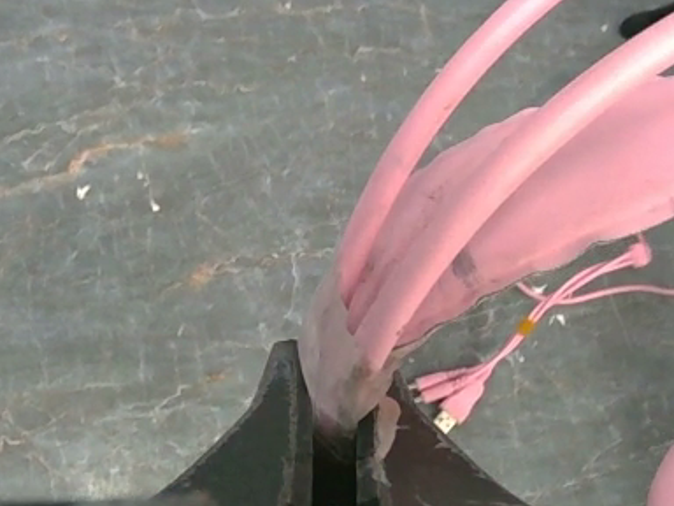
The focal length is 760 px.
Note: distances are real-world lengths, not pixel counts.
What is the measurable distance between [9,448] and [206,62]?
0.287 m

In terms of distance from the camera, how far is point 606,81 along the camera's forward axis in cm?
9.2

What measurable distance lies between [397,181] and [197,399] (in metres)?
0.384

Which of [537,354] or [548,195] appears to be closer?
[548,195]

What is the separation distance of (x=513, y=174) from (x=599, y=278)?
0.475 meters

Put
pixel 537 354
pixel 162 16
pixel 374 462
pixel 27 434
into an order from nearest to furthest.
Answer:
pixel 374 462 < pixel 27 434 < pixel 537 354 < pixel 162 16

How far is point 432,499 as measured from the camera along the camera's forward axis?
0.258 feet

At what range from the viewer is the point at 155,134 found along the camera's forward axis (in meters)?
0.521

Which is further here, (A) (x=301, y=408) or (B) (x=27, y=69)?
(B) (x=27, y=69)

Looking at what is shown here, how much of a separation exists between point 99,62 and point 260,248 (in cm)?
17.5

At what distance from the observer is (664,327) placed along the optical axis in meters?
0.533

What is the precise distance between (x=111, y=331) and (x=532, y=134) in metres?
0.421

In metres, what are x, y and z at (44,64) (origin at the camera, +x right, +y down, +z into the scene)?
(-0.201, -0.130, 0.525)

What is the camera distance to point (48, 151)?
0.505 meters

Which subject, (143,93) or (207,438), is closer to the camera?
(207,438)

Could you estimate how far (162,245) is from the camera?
49.7 cm

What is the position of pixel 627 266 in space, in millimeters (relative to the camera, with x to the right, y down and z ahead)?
(209, 10, 543)

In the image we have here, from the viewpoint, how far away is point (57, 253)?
1.592 feet

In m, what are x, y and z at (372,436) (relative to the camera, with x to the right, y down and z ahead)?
(0.005, 0.024, 0.097)

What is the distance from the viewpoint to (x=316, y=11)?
0.571 metres

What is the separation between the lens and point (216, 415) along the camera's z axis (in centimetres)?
46.7

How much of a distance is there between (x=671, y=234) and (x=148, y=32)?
16.08 inches

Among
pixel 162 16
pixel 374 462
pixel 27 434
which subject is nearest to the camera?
pixel 374 462
